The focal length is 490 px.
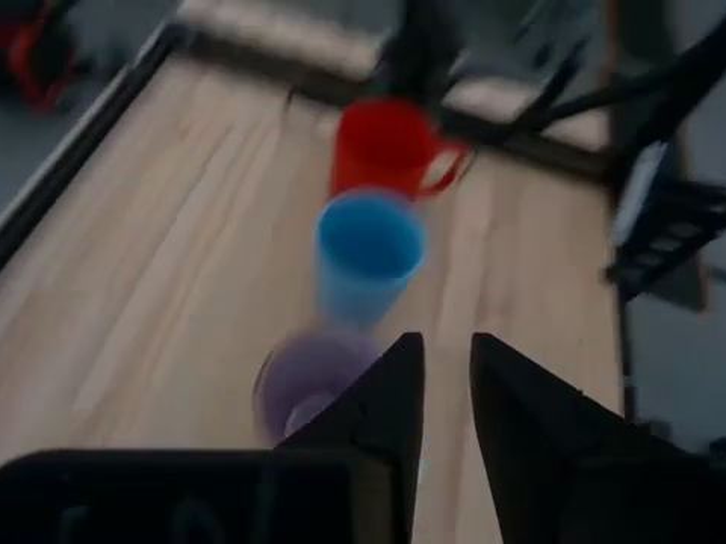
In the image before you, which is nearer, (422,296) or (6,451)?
(6,451)

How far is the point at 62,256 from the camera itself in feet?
1.89

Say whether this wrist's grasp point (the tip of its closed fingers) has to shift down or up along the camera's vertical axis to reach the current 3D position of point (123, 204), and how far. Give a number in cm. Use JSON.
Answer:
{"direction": "up", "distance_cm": 10.3}

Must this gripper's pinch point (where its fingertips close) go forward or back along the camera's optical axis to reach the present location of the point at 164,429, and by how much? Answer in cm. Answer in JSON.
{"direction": "forward", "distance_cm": 38.8}

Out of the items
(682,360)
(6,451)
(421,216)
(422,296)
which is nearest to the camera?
(6,451)

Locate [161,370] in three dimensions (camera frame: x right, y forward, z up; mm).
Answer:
(-208, 527, -103)

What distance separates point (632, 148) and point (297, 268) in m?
0.55

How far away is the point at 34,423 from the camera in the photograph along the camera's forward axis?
47.9cm

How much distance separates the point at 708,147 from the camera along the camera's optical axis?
2.46m

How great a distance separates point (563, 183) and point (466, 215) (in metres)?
0.19

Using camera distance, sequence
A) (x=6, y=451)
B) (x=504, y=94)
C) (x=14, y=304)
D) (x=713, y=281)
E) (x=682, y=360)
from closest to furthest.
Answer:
(x=6, y=451) → (x=14, y=304) → (x=504, y=94) → (x=682, y=360) → (x=713, y=281)

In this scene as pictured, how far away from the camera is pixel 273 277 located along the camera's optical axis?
61.5 cm

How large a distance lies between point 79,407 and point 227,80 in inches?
20.84

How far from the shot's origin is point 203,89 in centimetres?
77.0

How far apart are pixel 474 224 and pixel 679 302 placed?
1704mm

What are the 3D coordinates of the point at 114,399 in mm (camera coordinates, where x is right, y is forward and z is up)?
(-243, 503, -126)

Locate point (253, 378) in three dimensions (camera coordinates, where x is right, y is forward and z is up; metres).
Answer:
(-0.117, 0.541, -0.115)

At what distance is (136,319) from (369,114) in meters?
0.33

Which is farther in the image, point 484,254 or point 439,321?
point 484,254

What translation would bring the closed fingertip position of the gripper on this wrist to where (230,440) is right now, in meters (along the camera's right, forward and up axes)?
(-0.152, 0.394, -0.149)

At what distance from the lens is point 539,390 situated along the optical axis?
0.241ft

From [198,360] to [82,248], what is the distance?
0.19m

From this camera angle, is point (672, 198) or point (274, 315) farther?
point (672, 198)

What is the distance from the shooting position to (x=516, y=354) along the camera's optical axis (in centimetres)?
8.9

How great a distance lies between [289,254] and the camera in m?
0.64

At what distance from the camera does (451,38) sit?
2.240 ft

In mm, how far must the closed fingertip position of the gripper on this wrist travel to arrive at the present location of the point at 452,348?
517
